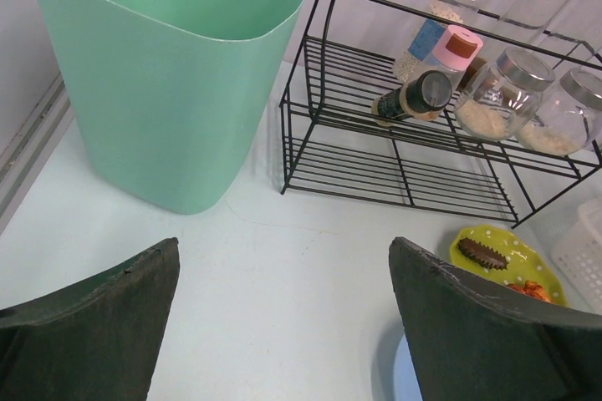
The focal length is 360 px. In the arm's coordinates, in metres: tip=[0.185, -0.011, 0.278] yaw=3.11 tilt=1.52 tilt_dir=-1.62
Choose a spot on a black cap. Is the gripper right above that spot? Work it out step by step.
Black cap: at (429, 91)
Going straight down, the gripper lands at: (214, 377)
Gap right in the picture ≈ 0.162 m
Gap up in the picture ≈ 0.228 m
Picture right, in the arm's axes = (cos(yaw), sin(yaw)) = (cos(3.11), sin(3.11)) = (-1.000, 0.032)
Picture up, in the arm's axes = (-sin(yaw), cos(yaw)) = (-0.032, -1.000)
Move = gap right × picture right + gap up × picture up = 0.162 × (-1.000, 0.032) + 0.228 × (-0.032, -1.000) = (-0.169, -0.223) m
Goal = tip + move = (0.185, -0.011) + (-0.169, -0.223) = (0.016, -0.234) m
Length of the move = √((-0.169)² + (-0.223)²) = 0.280 m
Lined up (within 0.02 m)? 0.280 ≥ 0.02, so no
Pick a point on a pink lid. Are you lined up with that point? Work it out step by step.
Pink lid: at (458, 46)
Going straight down, the gripper lands at: (214, 377)
Gap right in the picture ≈ 0.215 m
Gap up in the picture ≈ 0.314 m
Picture right, in the arm's axes = (cos(yaw), sin(yaw)) = (cos(3.11), sin(3.11)) = (-1.000, 0.032)
Picture up, in the arm's axes = (-sin(yaw), cos(yaw)) = (-0.032, -1.000)
Move = gap right × picture right + gap up × picture up = 0.215 × (-1.000, 0.032) + 0.314 × (-0.032, -1.000) = (-0.225, -0.307) m
Goal = tip + move = (0.185, -0.011) + (-0.225, -0.307) = (-0.040, -0.318) m
Length of the move = √((-0.225)² + (-0.307)²) = 0.381 m
Lined up (within 0.02 m)? 0.381 ≥ 0.02, so no
